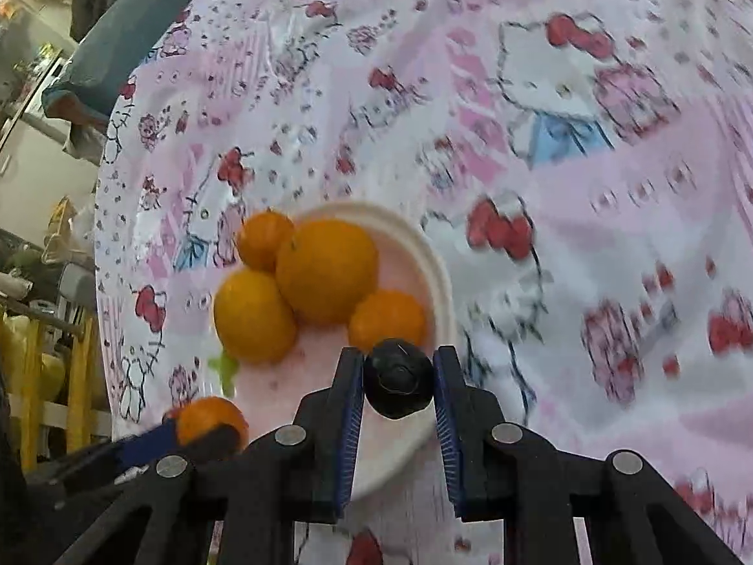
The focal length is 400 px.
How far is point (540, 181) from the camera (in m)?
0.210
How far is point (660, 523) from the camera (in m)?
0.049
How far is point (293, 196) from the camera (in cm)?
30.3
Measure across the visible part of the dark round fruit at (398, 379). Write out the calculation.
True span ≈ 2.5 cm
Endpoints: (398, 339), (398, 419)
Span in the image = 419 − 339 = 80 px
